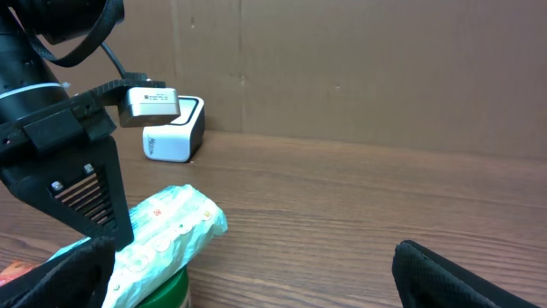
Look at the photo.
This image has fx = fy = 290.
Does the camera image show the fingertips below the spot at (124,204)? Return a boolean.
True
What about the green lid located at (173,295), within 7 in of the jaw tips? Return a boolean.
True
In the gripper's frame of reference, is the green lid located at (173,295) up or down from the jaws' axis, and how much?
Down by 3.9 in
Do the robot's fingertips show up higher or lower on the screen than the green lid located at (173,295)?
Higher
